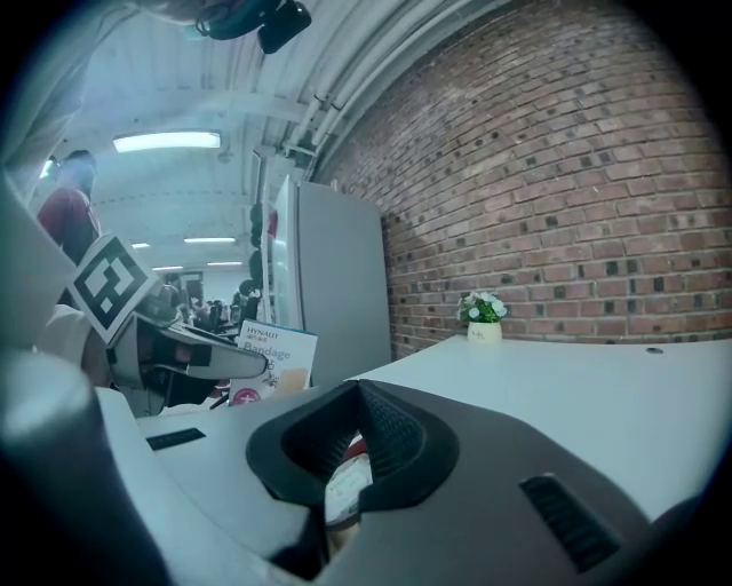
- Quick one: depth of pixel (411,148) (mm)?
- 802 mm
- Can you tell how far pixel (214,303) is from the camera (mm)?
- 3833 mm
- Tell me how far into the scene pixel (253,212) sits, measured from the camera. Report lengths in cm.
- 119.0 cm
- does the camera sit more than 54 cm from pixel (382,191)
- yes
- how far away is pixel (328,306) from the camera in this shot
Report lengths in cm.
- 75.9 cm
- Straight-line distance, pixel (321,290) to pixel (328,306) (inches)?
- 3.1 in
